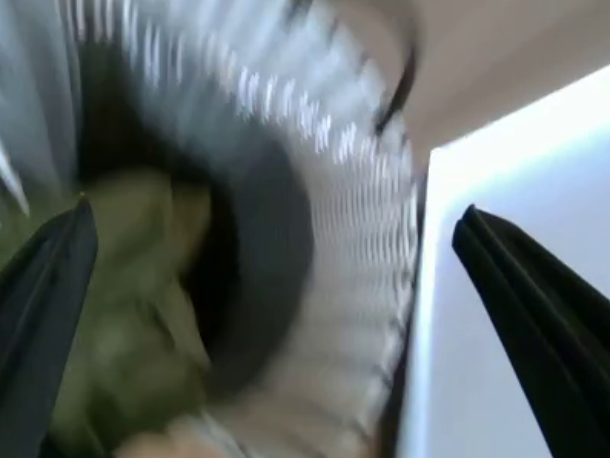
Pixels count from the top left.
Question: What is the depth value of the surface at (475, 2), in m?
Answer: Approximately 0.793 m.

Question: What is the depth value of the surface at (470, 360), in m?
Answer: Approximately 0.823 m.

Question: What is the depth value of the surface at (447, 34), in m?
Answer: Approximately 0.855 m.

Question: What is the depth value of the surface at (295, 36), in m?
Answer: Approximately 0.476 m.

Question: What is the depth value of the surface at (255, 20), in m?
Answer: Approximately 0.487 m.

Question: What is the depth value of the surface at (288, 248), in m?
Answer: Approximately 0.591 m.

